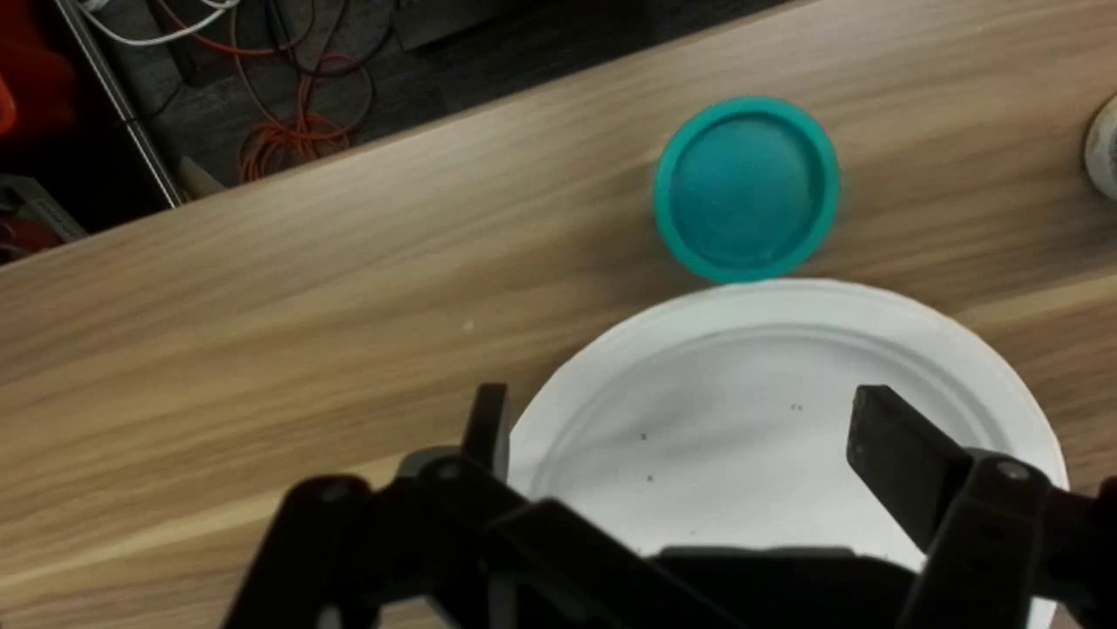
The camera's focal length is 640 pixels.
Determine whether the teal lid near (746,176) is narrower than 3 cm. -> No.
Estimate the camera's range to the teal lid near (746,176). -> 17.9 cm.
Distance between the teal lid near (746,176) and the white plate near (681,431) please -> 11.3 cm.
